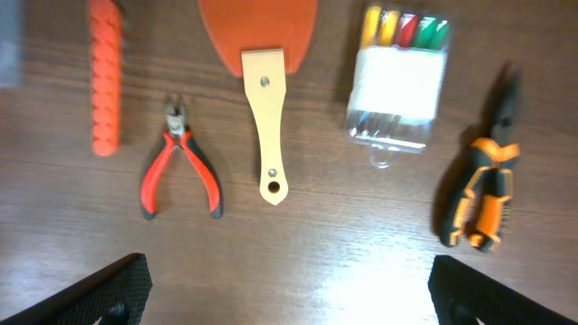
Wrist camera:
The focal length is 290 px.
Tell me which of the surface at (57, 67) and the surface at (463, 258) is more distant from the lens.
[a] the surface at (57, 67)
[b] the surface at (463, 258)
b
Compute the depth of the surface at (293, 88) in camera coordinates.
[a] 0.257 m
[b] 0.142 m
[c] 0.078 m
a
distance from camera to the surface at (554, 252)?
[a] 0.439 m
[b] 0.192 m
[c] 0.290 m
c
